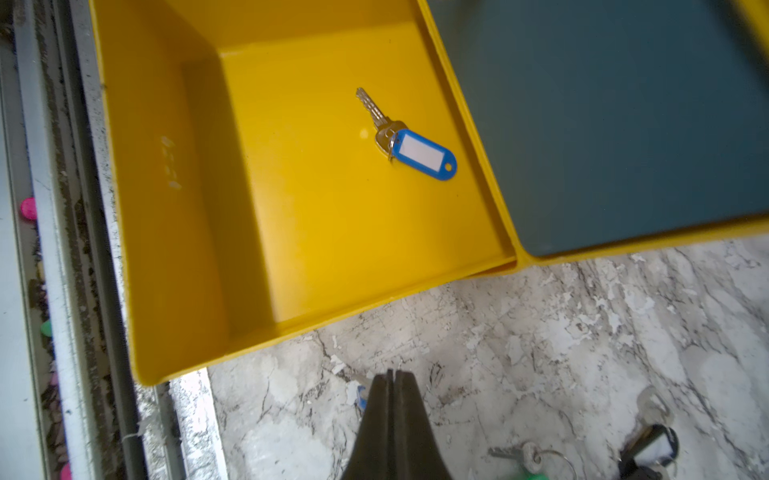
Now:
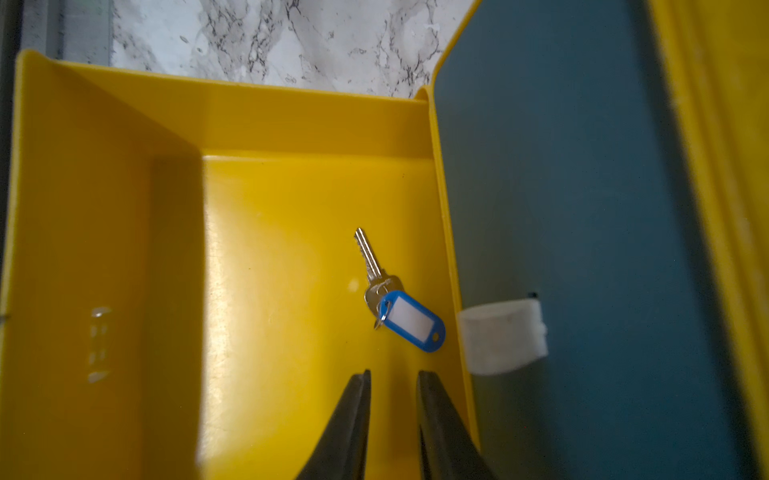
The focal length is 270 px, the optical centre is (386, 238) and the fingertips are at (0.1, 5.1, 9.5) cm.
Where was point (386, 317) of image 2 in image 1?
[398, 152]
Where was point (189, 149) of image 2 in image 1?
[209, 50]
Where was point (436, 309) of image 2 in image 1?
[443, 143]
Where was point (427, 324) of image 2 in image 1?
[438, 156]
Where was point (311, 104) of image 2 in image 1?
out of view
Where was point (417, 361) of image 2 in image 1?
[434, 189]
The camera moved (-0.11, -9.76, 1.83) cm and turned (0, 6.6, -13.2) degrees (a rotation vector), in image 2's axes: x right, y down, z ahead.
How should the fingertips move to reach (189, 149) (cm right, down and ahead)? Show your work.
Same point in image 1: (209, 50)
Lens distortion: small
Without the rotation = (209, 50) rotated by (0, -6.6, 13.2) degrees = (215, -7)
Shift in y = -7 - 149 = -156 px
Pixels from centre = -7 - 238 = -245 px
Depth = (focal length * move down - pixels from centre * move ahead) / shift = (270 * (-9.76) - (-245) * 1.83) / (-156) = (-2635.2 - (-448.35)) / (-156) = -2186.85 / (-156) = 14.0 cm
Right of the camera ~ -10.3 cm
Down from the camera ~ -4.3 cm
From the fingertips = (right, down, depth) - fingertips = (-10.3, -4.3, 14.0) - (0.1, 5.1, 9.5) = (-10.4, -9.4, 4.5) cm
Between the fingers? no
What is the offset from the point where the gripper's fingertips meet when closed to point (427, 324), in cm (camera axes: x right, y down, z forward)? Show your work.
Same point in image 1: (438, 156)
Lens distortion: small
Without the rotation = (438, 156) rotated by (0, -6.6, 13.2) degrees = (423, 168)
Shift in y = 168 - 324 = -156 px
Pixels from centre = 168 - 238 = -70 px
Depth = (focal length * move down - pixels from centre * move ahead) / shift = (270 * (-9.76) - (-70) * 1.83) / (-156) = (-2635.2 - (-128.1)) / (-156) = -2507.1 / (-156) = 16.1 cm
Right of the camera ~ 2.5 cm
Down from the camera ~ 4.8 cm
From the fingertips = (right, down, depth) - fingertips = (2.5, 4.8, 16.1) - (0.1, 5.1, 9.5) = (2.4, -0.3, 6.6) cm
Between the fingers? no
